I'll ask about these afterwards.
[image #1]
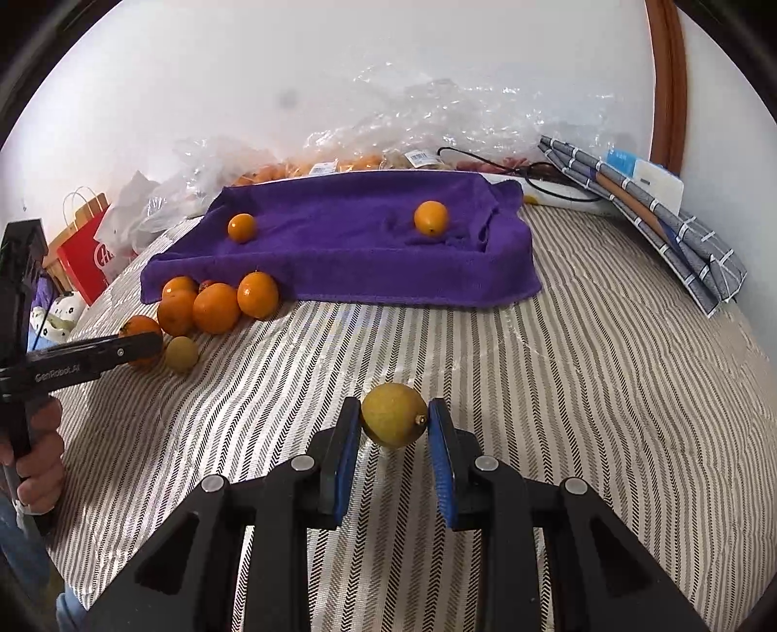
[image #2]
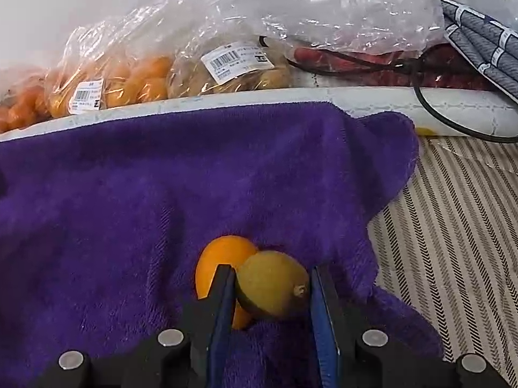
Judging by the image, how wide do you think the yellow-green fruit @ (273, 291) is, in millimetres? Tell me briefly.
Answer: The breadth of the yellow-green fruit @ (273, 291) is about 23 millimetres.
